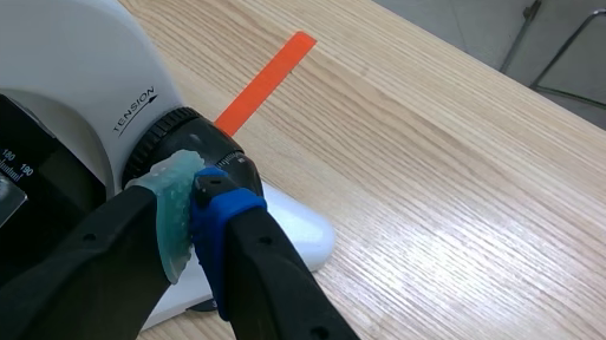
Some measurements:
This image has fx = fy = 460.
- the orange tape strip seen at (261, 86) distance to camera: 39.8 cm
